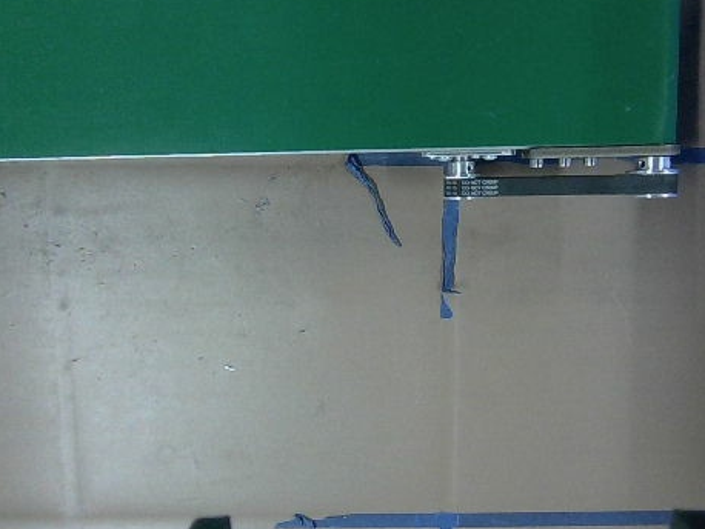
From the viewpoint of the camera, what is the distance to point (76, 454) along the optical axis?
47.8cm

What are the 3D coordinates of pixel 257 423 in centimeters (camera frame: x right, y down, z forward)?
(-6.1, 10.4, 47.0)

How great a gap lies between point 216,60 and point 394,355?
20.9 cm

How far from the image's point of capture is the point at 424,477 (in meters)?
0.469

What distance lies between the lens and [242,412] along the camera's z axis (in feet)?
1.539

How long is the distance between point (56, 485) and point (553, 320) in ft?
1.124

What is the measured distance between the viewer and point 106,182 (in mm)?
454

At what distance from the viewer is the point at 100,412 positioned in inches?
18.63

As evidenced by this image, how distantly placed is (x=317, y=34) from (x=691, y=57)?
0.760ft

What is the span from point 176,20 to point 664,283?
327 mm

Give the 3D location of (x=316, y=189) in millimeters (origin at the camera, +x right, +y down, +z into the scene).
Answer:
(-22, -46, 448)

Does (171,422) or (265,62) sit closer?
(265,62)

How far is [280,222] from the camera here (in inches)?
17.79

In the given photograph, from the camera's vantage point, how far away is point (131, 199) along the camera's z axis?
45.4 centimetres

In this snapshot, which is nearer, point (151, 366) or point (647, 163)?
point (647, 163)

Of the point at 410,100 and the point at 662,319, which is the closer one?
the point at 410,100

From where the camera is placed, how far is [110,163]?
0.453m

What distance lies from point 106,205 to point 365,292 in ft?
0.557

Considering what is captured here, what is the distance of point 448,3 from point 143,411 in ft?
1.025

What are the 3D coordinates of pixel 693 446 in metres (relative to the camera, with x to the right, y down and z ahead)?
(0.224, 0.120, 0.458)

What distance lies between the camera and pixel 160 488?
0.478 metres
